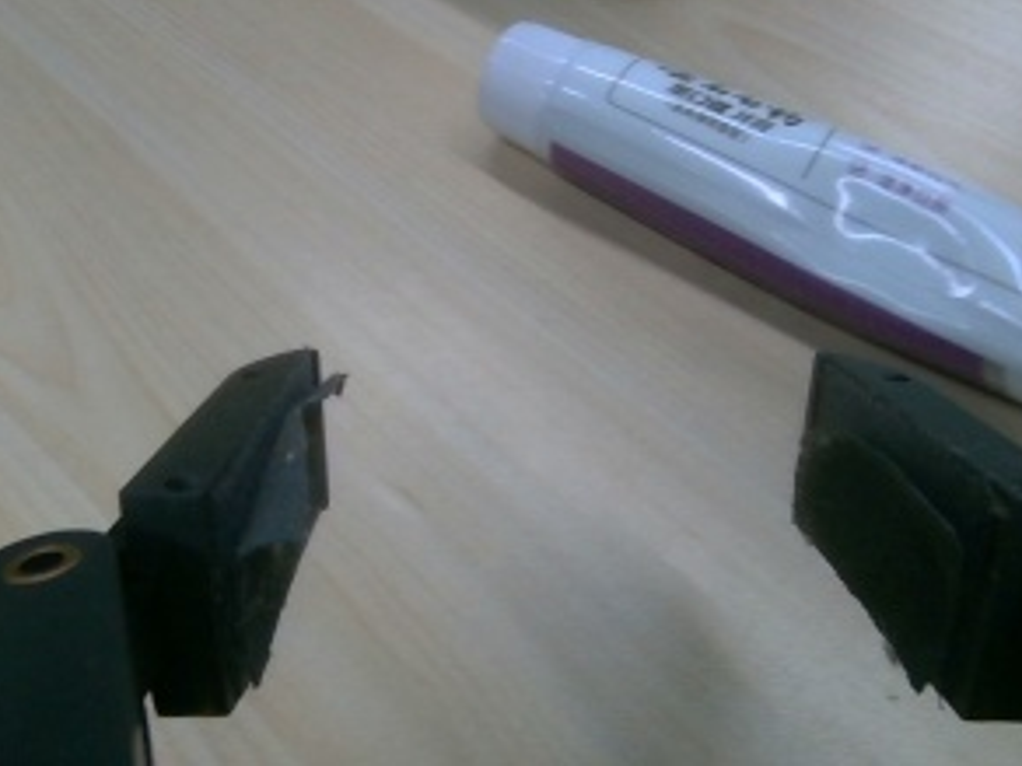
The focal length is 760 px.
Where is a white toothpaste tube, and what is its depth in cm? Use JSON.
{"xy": [862, 232], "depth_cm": 14.9}
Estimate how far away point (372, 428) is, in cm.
15.7
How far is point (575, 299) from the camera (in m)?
0.172
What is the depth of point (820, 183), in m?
0.151
